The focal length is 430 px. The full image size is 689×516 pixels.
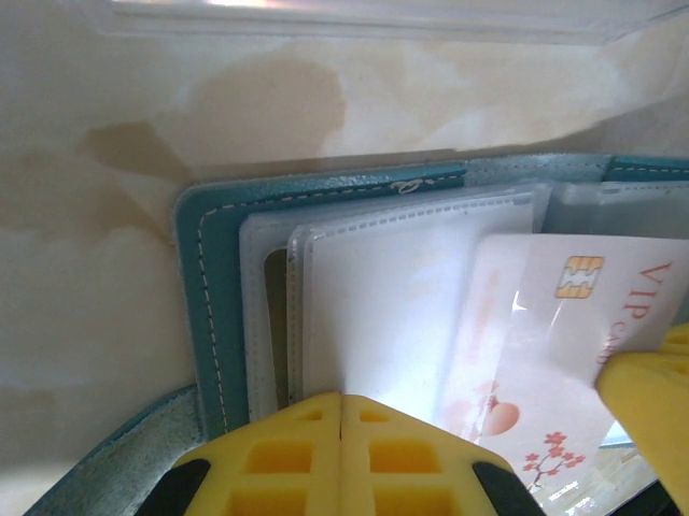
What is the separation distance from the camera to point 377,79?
0.073 meters

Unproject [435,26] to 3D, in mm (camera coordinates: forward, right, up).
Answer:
(73, 17, 41)

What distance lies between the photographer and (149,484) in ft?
0.267

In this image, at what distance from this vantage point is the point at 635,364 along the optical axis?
0.341ft

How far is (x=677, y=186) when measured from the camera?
0.099 m

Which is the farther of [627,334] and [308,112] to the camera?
[627,334]

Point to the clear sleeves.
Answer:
[377,290]

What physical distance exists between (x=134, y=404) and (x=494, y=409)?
9.2cm

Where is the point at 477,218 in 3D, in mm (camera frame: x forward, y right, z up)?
(86, 28, 9)

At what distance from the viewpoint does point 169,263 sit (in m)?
0.071

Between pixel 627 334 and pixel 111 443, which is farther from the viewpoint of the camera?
pixel 627 334

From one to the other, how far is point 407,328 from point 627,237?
53mm

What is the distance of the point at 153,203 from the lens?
0.066 metres

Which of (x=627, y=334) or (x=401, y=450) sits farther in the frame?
(x=627, y=334)

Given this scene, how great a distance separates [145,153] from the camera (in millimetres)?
62

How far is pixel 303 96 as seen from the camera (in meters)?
0.069

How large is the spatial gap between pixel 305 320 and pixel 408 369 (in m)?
0.033

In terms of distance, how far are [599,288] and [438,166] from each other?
0.051 metres
